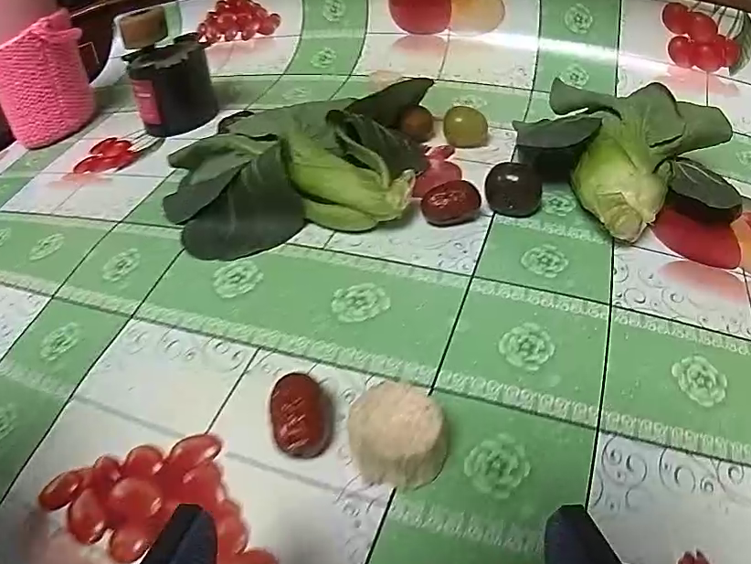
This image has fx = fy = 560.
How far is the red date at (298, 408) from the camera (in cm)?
18.2
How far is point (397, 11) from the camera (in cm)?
37.3
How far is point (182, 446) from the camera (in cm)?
18.5
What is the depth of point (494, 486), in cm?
16.7
